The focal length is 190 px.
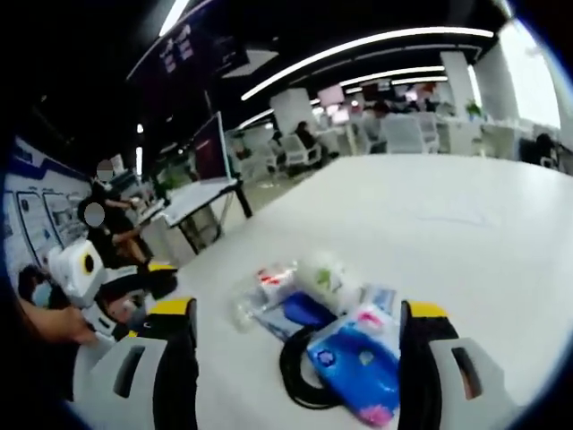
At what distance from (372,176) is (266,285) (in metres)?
0.599

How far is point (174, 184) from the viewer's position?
7.891 feet

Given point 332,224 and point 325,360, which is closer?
point 325,360

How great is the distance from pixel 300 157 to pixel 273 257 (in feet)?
9.499

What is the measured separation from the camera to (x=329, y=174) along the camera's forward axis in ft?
2.818

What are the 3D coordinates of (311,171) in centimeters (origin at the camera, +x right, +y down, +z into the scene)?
(27.7, -84.0, 336.4)

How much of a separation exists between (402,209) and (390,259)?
0.606 feet

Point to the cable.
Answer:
(297, 376)

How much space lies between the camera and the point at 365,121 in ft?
7.600

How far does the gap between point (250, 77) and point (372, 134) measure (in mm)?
3534

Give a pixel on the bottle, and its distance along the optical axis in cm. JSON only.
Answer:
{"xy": [262, 288], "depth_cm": 26.9}

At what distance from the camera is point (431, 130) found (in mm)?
2021

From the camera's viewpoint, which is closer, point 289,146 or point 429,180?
point 429,180

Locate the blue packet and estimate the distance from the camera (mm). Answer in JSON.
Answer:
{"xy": [358, 363], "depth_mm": 143}

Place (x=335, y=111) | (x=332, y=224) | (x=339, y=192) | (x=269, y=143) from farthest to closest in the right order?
(x=269, y=143), (x=335, y=111), (x=339, y=192), (x=332, y=224)

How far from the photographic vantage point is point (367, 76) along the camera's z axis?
4.142 m

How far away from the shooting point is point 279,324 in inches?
10.06

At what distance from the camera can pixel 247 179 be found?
14.673 ft

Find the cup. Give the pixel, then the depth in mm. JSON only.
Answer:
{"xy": [327, 277], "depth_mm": 233}

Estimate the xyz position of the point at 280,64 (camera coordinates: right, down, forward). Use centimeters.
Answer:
(-36.3, -369.0, 344.0)

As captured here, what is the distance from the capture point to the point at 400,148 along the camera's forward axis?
178.3 cm
